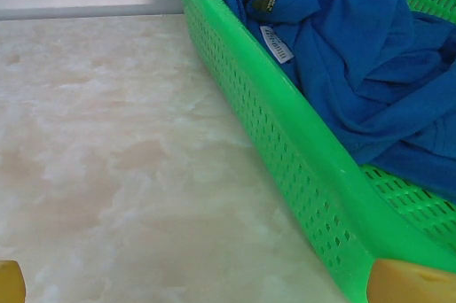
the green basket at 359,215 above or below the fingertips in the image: above
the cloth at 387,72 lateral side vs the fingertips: right
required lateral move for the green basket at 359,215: right
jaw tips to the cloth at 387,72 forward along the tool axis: 174 millimeters
